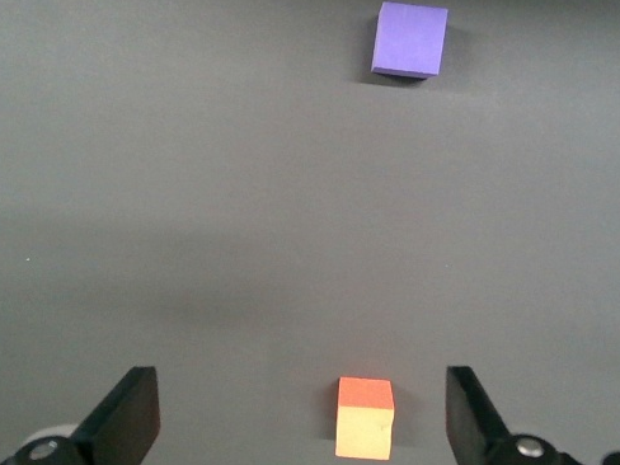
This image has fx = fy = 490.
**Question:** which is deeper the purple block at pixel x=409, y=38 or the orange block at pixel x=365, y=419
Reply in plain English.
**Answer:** Probably the orange block.

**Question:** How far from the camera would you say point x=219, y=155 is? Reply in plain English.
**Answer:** Looks like 548 mm.

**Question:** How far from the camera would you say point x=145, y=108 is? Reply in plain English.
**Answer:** Roughly 542 mm from the viewpoint.

